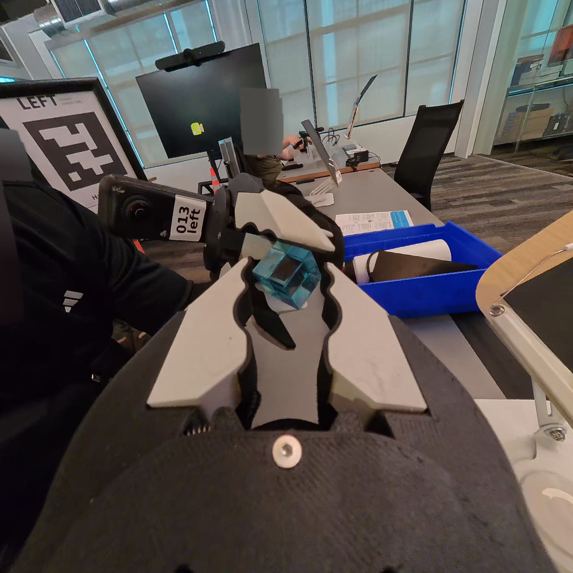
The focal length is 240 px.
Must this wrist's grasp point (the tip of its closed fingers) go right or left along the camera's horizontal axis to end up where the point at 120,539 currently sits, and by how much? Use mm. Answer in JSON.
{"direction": "left", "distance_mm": 27}

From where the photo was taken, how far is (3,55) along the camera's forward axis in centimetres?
345.0

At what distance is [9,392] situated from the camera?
0.257 m

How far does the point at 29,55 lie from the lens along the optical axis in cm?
369.0

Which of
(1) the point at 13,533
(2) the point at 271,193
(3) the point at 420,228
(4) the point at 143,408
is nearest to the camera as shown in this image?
(4) the point at 143,408

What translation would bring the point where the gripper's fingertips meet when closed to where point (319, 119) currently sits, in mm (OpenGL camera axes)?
(593, 3022, -4212)

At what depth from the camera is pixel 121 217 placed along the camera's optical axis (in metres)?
0.179

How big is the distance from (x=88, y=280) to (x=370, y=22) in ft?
17.755

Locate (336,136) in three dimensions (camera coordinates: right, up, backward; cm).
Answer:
(64.2, 193.7, -310.4)

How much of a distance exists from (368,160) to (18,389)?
6.687 feet

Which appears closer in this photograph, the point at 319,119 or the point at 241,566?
the point at 241,566

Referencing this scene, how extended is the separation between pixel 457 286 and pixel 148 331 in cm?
55.4

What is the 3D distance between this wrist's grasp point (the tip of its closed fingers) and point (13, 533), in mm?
425

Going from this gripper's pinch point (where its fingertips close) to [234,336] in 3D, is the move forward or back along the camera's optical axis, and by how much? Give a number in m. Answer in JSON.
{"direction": "back", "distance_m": 0.071}

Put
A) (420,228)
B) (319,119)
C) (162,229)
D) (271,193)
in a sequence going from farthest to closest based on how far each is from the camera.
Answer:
(319,119) → (420,228) → (162,229) → (271,193)

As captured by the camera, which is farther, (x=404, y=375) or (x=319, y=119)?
(x=319, y=119)

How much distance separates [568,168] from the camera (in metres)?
2.833

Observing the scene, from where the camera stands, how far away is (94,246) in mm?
339

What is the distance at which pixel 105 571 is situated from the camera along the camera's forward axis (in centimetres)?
3.6

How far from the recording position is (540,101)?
344.7 centimetres

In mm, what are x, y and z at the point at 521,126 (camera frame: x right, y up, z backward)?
(3532, 2410, -3612)

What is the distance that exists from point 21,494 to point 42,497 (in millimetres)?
34

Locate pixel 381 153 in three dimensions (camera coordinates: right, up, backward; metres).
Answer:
(1.756, 2.459, -4.456)

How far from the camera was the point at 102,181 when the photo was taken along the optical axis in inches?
6.60

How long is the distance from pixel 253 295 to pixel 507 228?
8.761 feet

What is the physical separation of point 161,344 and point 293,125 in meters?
5.270

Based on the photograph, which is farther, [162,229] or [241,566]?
[162,229]
